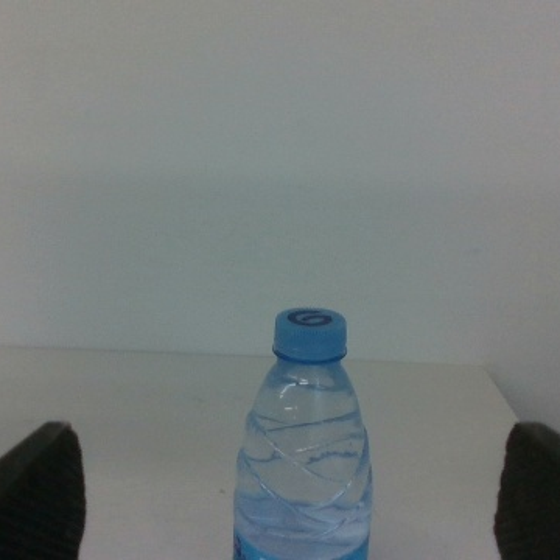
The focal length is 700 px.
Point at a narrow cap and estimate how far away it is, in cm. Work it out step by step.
Position in the image: (310, 327)
Opposite edges: (276, 335), (346, 335)
Apparent size = 346 - 276 = 70 px
Physical size ~ 3.0 cm
Distance = focal length * physical size / apparent size = 700 * 3.0 / 70 = 30.0 cm
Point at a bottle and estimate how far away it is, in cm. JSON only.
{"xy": [302, 465], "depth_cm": 29.9}
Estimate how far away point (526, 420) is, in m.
0.666
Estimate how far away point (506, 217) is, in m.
0.604
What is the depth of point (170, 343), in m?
0.659
